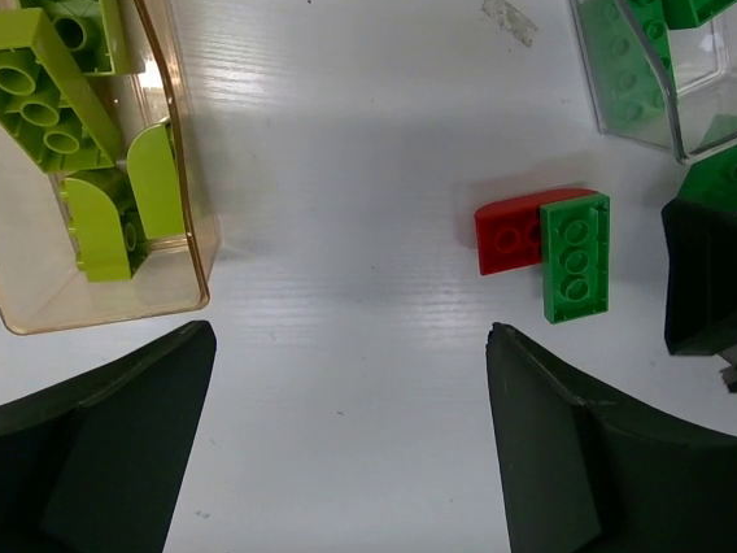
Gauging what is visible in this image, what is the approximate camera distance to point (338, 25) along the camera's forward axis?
0.229 m

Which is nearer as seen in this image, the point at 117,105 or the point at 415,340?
the point at 117,105

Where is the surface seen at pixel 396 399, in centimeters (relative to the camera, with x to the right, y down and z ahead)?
(1.7, 7.5, 31.2)

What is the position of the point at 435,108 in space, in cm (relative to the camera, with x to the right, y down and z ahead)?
(3.3, -8.2, 24.9)

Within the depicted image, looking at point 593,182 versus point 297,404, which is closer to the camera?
point 593,182

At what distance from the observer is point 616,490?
6.7 centimetres

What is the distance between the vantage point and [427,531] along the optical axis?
1.179ft

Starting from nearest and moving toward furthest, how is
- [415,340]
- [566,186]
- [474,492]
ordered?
[566,186]
[415,340]
[474,492]

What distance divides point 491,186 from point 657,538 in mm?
223

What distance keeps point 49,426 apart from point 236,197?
18.8 cm

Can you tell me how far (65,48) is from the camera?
186 mm

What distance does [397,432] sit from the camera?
0.322 metres

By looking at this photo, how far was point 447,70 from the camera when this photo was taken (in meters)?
0.243

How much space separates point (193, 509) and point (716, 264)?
12.66 inches

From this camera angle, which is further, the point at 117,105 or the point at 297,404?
the point at 297,404

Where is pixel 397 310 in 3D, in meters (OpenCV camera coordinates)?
(0.016, 0.019, 0.289)

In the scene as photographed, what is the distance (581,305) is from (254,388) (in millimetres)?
187

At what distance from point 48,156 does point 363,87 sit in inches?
5.62

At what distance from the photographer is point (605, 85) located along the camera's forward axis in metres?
0.243

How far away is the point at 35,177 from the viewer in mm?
234

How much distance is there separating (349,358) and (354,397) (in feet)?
0.091

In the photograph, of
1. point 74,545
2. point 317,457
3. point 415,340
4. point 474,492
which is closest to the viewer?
point 74,545

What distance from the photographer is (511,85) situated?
25.0cm
